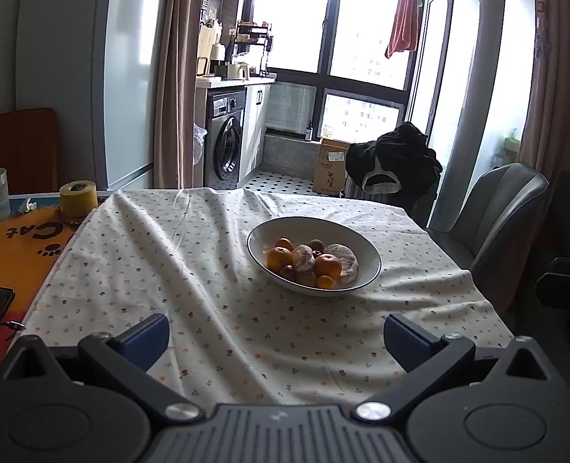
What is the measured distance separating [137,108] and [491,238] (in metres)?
1.423

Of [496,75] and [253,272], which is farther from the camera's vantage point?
[496,75]

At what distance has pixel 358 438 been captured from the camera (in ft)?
0.166

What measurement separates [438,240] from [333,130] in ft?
6.506

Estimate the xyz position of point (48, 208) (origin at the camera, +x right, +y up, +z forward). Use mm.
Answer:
(-512, 54, 573)

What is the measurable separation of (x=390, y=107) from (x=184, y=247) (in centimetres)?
284.6

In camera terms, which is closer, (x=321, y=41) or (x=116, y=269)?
(x=116, y=269)

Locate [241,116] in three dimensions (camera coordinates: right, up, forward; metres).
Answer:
(-0.316, 0.845, 2.274)

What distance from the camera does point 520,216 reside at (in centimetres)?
93.4

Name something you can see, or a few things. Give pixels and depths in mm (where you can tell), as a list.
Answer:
- white bowl [372, 252]: 521 mm
- yellow tape roll [78, 197]: 551 mm
- floral tablecloth [194, 261]: 493 mm
- grey chair [497, 217]

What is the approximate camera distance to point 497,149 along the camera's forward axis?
1.302 metres

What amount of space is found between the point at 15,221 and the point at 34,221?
5.2cm

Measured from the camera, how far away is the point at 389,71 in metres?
2.651

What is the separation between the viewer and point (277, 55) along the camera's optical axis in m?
2.831

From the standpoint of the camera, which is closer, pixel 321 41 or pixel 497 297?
pixel 497 297

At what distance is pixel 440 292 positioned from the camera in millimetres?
503

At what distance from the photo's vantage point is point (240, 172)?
261.5 centimetres

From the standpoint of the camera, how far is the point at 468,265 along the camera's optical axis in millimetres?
1195
